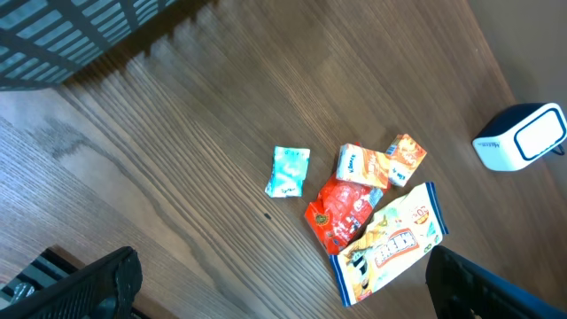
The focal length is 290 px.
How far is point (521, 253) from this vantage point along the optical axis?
640 mm

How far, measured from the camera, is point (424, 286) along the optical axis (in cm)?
55.5

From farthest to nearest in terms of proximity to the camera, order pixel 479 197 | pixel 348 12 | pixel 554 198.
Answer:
pixel 554 198 → pixel 479 197 → pixel 348 12

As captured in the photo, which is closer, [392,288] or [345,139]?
[345,139]

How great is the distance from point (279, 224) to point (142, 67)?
28.5cm

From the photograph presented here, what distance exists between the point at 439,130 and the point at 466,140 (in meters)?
0.071

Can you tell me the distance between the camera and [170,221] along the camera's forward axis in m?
0.388

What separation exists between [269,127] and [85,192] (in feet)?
0.819

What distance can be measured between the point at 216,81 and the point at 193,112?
0.051 meters

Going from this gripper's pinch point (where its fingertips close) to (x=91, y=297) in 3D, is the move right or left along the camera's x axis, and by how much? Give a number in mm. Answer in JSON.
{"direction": "left", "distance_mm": 48}

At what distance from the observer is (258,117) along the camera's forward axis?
1.345ft

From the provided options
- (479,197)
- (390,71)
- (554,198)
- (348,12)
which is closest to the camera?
(348,12)

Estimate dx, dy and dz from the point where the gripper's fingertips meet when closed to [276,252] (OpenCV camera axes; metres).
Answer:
(-0.010, 0.109, 0.349)

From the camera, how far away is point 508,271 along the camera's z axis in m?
0.631

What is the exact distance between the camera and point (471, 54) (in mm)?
524

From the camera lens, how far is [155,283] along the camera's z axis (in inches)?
15.41

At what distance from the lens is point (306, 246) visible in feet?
1.508

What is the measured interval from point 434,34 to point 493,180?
320 mm

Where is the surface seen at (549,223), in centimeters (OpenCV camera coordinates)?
(61.6, 14.6, 65.9)

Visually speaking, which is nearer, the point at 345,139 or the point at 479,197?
the point at 345,139

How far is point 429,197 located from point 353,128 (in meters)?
0.179

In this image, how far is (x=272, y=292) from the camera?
0.451 m

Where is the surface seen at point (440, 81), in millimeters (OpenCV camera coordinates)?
(279, -140, 508)

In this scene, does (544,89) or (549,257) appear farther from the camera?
(549,257)

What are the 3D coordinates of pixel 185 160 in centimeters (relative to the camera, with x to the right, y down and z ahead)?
(-13.2, 0.0, 38.5)

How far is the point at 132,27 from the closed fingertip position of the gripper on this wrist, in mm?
320

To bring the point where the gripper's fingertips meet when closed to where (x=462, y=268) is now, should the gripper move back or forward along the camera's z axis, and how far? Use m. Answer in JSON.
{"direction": "back", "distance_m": 0.018}
